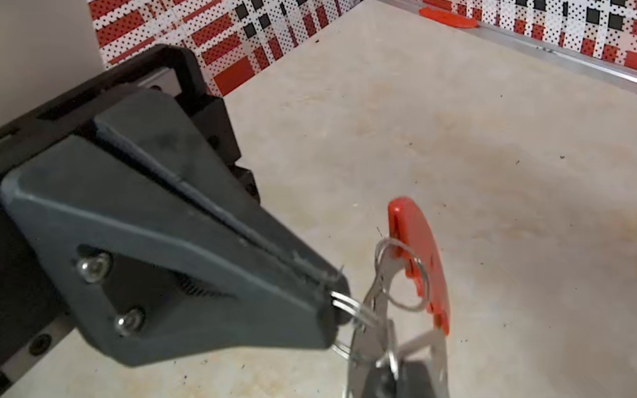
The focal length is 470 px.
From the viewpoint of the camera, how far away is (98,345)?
156mm

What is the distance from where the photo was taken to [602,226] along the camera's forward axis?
0.417 metres

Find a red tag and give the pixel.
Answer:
(427, 259)

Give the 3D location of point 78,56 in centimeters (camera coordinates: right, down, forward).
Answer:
(-6.6, -3.9, 14.2)

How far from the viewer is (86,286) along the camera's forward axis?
13.7 centimetres

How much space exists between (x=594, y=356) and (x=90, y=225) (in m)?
0.378

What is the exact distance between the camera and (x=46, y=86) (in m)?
0.139

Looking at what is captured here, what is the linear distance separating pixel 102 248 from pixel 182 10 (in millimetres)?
675

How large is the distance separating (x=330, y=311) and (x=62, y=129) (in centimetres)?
8.1

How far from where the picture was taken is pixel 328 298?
0.371 ft

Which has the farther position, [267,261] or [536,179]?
[536,179]

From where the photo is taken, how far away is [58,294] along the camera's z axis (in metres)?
0.149

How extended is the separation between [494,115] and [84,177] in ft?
1.683

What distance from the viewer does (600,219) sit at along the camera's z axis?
42.1cm

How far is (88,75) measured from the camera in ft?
0.486

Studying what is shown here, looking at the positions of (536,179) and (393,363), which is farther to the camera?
(536,179)

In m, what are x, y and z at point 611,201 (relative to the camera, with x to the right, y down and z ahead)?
(0.290, 0.003, 0.429)

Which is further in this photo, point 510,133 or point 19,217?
point 510,133
